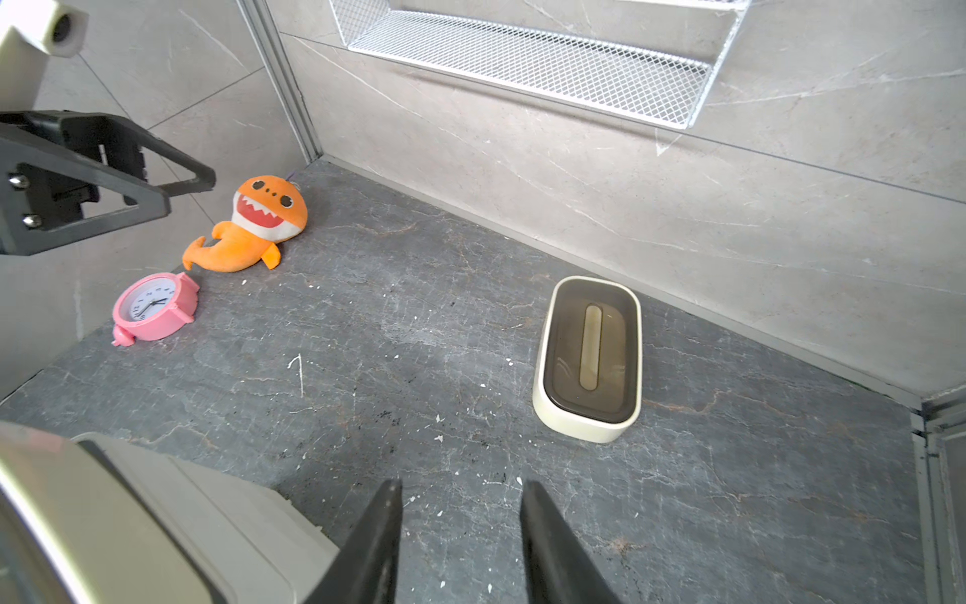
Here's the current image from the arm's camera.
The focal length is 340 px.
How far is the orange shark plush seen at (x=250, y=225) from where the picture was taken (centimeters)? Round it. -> About 59 cm.
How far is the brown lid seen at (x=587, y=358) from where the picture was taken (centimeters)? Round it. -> About 43 cm.
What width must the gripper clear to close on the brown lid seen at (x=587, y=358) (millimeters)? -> Roughly 111 mm.
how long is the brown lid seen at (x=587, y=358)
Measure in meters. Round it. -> I'd say 0.18 m.
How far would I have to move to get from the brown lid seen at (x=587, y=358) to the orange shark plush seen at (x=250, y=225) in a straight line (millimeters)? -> About 587 mm, straight-line.
